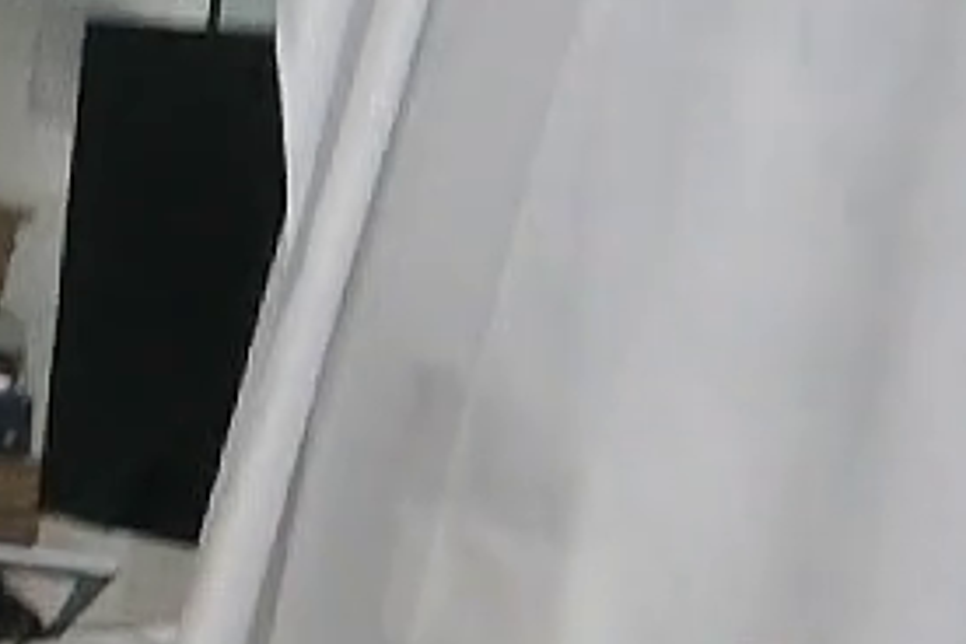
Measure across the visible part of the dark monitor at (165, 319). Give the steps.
Physical size ≈ 56.6 cm
Edge pixels: (144, 534), (194, 29)
Apparent size = √((194 - 144)² + (534 - 29)²) = 507 px
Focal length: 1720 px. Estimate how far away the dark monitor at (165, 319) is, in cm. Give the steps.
Distance = focal length · physical size / apparent size = 1720 · 56.6 / 507 = 192.0 cm
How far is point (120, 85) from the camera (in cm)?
195.4
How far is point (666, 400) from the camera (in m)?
0.775
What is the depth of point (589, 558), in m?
0.802
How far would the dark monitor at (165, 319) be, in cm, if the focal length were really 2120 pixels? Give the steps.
Distance = focal length · physical size / apparent size = 2120 · 56.6 / 507 = 236.7 cm
